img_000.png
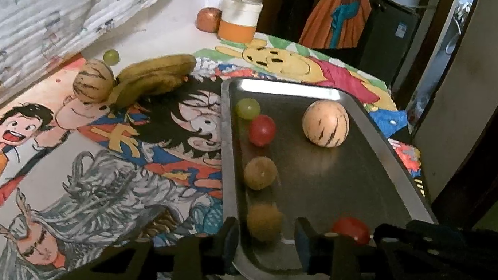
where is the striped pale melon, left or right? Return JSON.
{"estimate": "right"}

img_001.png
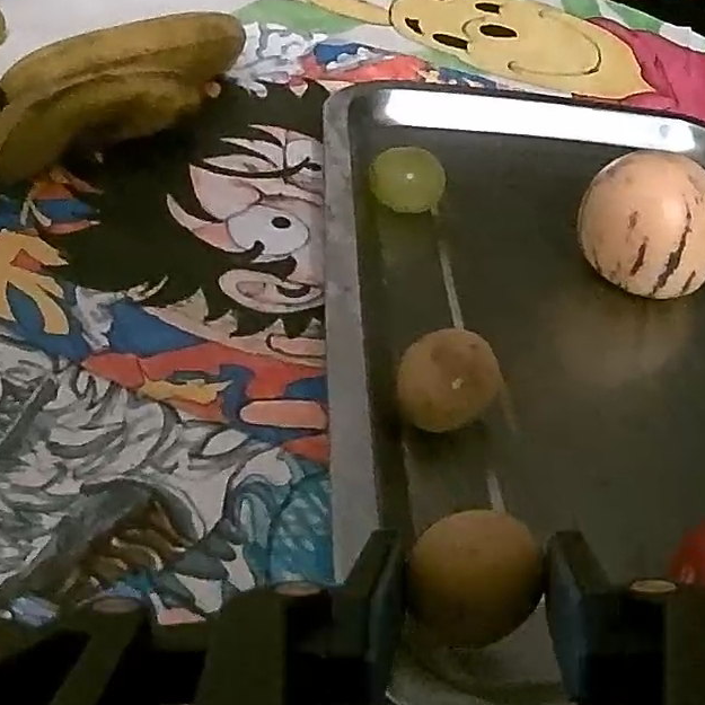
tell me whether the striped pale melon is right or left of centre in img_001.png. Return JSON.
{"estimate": "right"}

